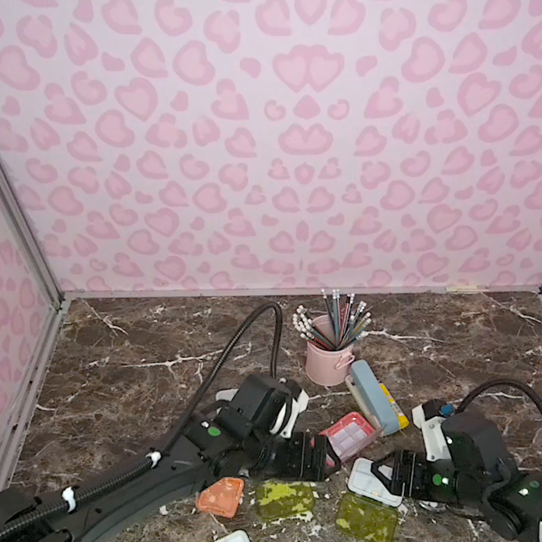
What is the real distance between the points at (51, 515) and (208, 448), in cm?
18.1
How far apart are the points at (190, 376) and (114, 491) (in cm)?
59.4
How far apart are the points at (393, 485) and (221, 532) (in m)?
0.315
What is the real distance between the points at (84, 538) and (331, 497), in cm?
54.4
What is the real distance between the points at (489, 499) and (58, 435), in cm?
77.3
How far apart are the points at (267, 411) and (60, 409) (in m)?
0.570
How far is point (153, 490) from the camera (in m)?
0.522
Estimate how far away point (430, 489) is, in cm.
72.9
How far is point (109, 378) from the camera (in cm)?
108.6
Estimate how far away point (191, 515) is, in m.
0.901
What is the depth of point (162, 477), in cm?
53.4
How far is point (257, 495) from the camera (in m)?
0.919
